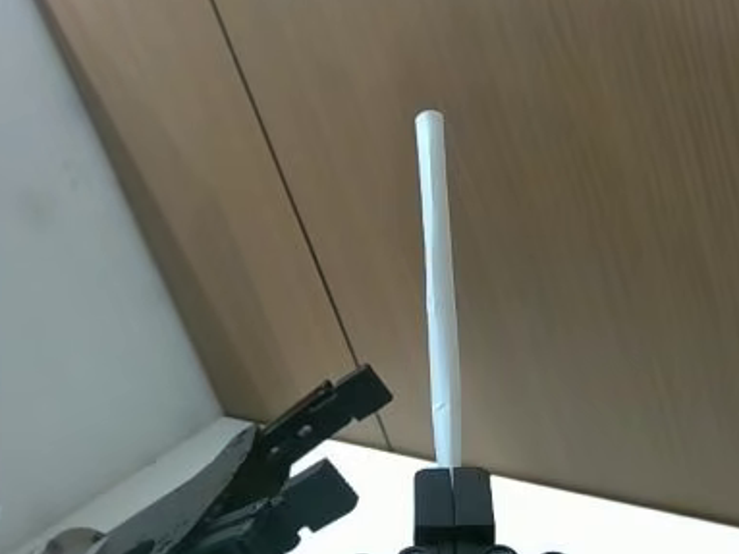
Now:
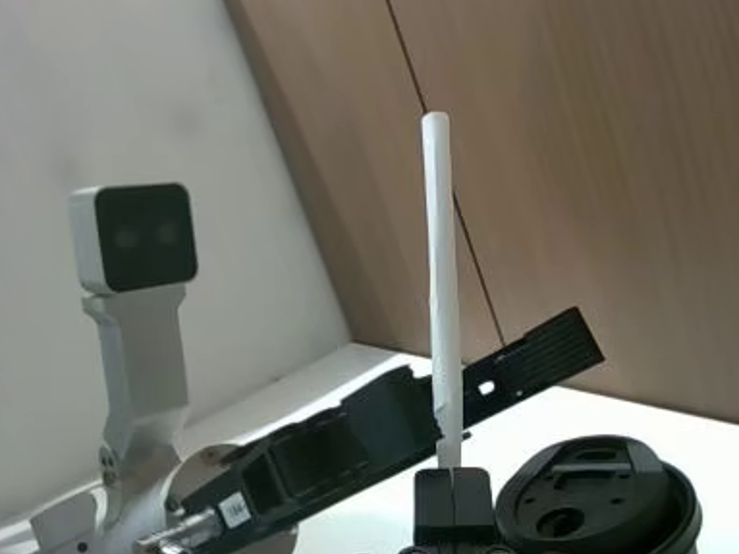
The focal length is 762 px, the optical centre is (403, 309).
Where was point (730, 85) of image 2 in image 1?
[574, 215]
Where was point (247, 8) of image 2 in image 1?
[101, 94]
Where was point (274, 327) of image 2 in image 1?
[143, 408]
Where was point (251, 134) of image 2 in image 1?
[109, 215]
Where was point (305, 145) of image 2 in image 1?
[168, 228]
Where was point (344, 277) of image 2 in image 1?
[212, 352]
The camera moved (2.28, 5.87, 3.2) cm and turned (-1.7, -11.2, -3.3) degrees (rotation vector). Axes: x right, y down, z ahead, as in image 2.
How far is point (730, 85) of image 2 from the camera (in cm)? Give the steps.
Same point in image 1: (574, 215)
Lens distortion: small
With the camera's turn undone = (574, 215) rotated by (1.7, 11.2, 3.3) degrees = (747, 200)
Shift in y = 200 - 85 = 115 px
Pixels from centre = 200 - 309 = -109 px
Depth = (focal length · move down - pixels from centre · move ahead) / shift = (762 · 5.87 - (-109) · 3.2) / 115 = (4472.94 - (-348.8)) / 115 = 4821.74 / 115 = 41.9 cm
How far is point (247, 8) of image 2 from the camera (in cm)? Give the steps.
Same point in image 1: (101, 94)
Lens distortion: small
With the camera's turn undone = (101, 94) rotated by (1.7, 11.2, 3.3) degrees = (274, 69)
Shift in y = 69 - 8 = 61 px
Pixels from centre = 69 - 309 = -240 px
Depth = (focal length · move down - pixels from centre · move ahead) / shift = (762 · 5.87 - (-240) · 3.2) / 61 = (4472.94 - (-768)) / 61 = 5240.94 / 61 = 85.9 cm
